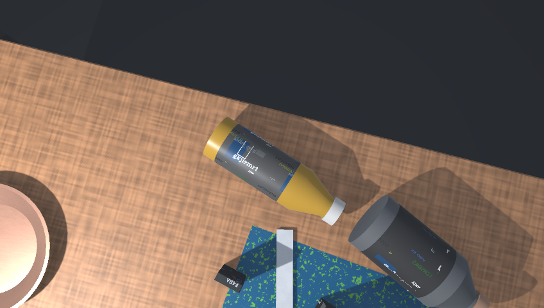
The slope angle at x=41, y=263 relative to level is 41 degrees.
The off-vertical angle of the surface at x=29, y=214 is 48 degrees.
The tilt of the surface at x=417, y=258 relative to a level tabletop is 8 degrees.
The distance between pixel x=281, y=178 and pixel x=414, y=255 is 156mm.
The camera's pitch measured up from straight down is 7 degrees.
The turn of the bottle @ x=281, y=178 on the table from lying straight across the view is 33 degrees.
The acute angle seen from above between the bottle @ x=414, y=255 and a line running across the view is 40 degrees.
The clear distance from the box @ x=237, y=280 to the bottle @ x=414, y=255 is 121mm.
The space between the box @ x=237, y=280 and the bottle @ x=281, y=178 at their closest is 90mm.
